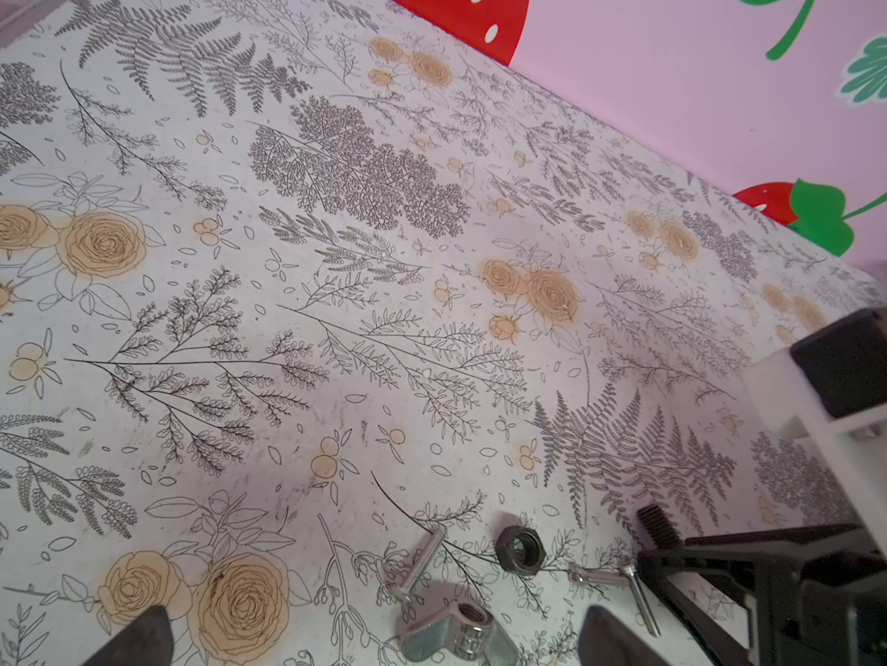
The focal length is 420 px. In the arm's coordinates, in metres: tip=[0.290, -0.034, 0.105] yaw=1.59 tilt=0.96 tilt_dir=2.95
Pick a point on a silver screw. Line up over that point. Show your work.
Silver screw: pixel (401, 590)
Going straight down, the gripper lands at: (316, 614)
Gap right in the image ~ 0.037 m
Gap up in the image ~ 0.008 m
Image right, in the arm's axes = (cos(yaw), sin(yaw)) = (cos(1.59), sin(1.59)) = (-0.019, 1.000)
Image up, in the arm's axes = (-sin(yaw), cos(yaw)) = (-1.000, -0.019)
Move = gap right * image right + gap up * image up = 0.037 * (-0.019, 1.000) + 0.008 * (-1.000, -0.019) = (-0.009, 0.037) m
Target = tip + move = (0.290, -0.034) + (-0.009, 0.037) = (0.281, 0.003) m
Distance to move = sqrt((-0.009)**2 + 0.037**2) = 0.038 m
Already lined up (within 0.02 m)? 0.038 >= 0.02, so no
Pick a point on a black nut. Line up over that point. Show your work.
Black nut: pixel (521, 554)
Going straight down, the gripper lands at: (316, 614)
Gap right in the image ~ 0.102 m
Gap up in the image ~ 0.025 m
Image right, in the arm's axes = (cos(yaw), sin(yaw)) = (cos(1.59), sin(1.59)) = (-0.019, 1.000)
Image up, in the arm's axes = (-sin(yaw), cos(yaw)) = (-1.000, -0.019)
Move = gap right * image right + gap up * image up = 0.102 * (-0.019, 1.000) + 0.025 * (-1.000, -0.019) = (-0.027, 0.102) m
Target = tip + move = (0.290, -0.034) + (-0.027, 0.102) = (0.263, 0.068) m
Distance to move = sqrt((-0.027)**2 + 0.102**2) = 0.106 m
Already lined up (within 0.02 m)? 0.106 >= 0.02, so no
